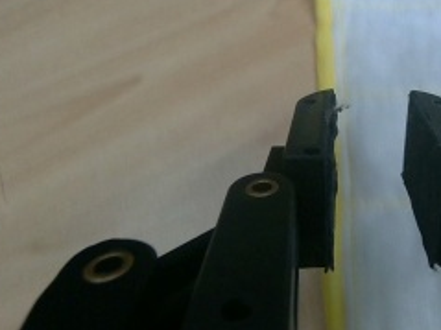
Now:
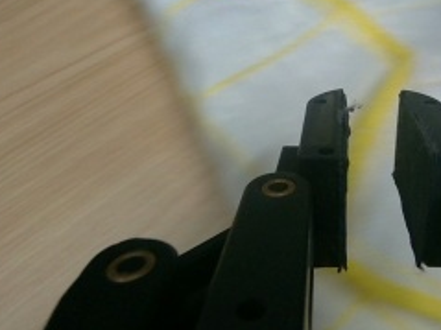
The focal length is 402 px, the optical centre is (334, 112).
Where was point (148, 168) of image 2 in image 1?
out of view
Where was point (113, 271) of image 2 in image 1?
on the gripper
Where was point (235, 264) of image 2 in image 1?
on the gripper
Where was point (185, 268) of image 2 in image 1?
on the gripper
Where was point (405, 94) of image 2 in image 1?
on the gripper
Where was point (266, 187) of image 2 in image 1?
on the gripper
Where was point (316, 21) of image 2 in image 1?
out of view
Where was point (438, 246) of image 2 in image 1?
on the gripper
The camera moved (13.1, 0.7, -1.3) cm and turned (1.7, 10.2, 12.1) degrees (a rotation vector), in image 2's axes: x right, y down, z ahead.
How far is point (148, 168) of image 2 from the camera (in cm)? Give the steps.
In image 1: out of view, so can't triangulate
Depth ~ 16.5 cm
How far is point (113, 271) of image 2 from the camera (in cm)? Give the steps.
In image 1: it moves with the camera, so can't triangulate
Depth ~ 5.7 cm
